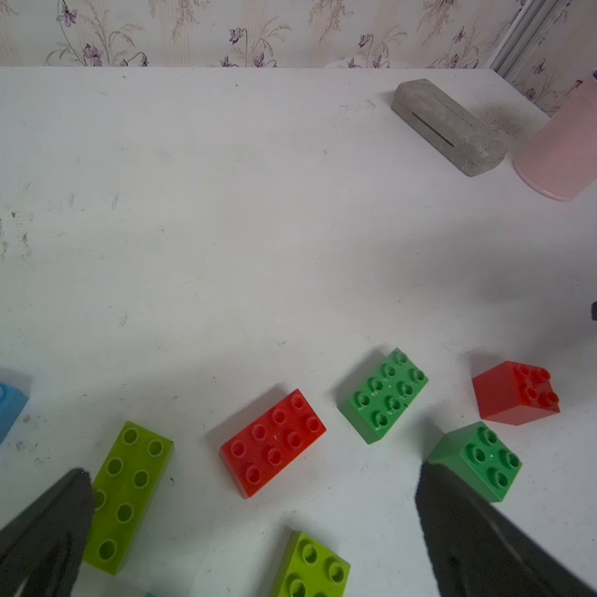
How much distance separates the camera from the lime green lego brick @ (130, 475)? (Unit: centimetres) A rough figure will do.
19 centimetres
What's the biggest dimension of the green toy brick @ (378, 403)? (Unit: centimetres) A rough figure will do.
6 centimetres
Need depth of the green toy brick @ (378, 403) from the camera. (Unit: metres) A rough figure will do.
0.24 metres
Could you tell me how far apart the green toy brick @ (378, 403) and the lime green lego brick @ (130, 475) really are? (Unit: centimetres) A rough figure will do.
16 centimetres
